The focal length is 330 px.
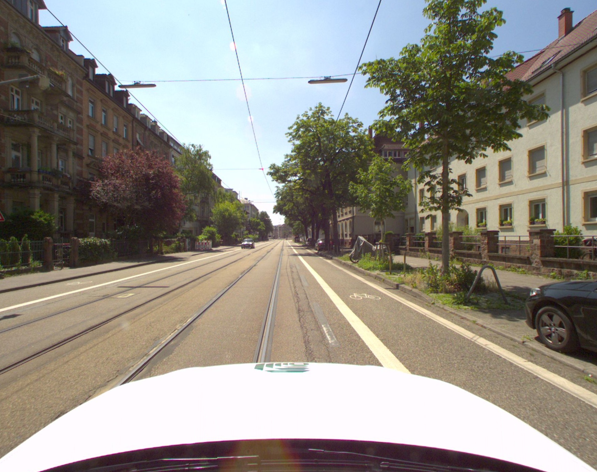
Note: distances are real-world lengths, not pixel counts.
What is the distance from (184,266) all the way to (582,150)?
21.2 metres

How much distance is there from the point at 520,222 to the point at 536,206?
1319mm

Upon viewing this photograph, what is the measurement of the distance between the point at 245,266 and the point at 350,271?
580 cm

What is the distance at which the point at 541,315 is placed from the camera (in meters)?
5.11

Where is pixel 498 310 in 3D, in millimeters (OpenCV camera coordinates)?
(4146, 1547, 7288)

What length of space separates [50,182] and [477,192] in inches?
1195

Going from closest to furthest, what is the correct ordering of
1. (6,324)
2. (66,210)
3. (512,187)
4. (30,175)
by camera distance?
(6,324), (30,175), (512,187), (66,210)

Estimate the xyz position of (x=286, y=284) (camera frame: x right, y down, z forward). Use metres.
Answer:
(-0.44, 1.59, 11.19)

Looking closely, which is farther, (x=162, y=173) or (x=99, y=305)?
(x=162, y=173)

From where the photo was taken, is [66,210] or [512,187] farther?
[66,210]

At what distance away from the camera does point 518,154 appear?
71.6ft

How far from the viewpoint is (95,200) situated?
24.1 metres

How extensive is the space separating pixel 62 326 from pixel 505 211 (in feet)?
84.0

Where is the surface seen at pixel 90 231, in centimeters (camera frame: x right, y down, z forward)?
(-1925, -42, 2950)

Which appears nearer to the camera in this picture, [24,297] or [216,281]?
[24,297]

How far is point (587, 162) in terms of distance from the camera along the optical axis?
17073 mm

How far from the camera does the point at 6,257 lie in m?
13.4

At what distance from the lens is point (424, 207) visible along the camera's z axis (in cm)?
1056

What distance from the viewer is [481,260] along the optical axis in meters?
15.2

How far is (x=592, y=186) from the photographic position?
16.9m

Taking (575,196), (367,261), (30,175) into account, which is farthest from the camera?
(30,175)

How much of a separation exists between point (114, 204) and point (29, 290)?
14608mm

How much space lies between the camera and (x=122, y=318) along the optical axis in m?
6.23
